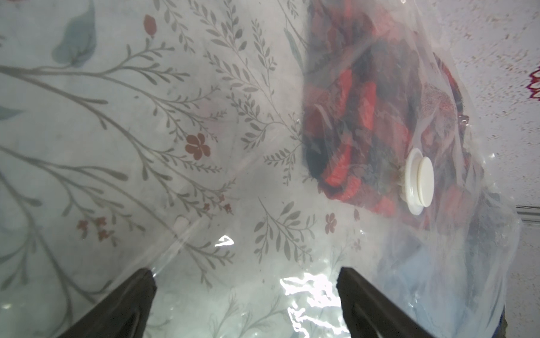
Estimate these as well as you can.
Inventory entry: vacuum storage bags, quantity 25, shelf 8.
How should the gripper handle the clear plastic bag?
Pinch a loose fold of the plastic gently so the thin film doesn't tear.
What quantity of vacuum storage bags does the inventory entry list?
25 bags
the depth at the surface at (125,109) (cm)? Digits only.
8.9
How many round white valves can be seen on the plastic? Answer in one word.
One
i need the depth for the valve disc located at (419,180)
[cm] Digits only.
17.4
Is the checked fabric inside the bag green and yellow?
No, the checked fabric is red and black.
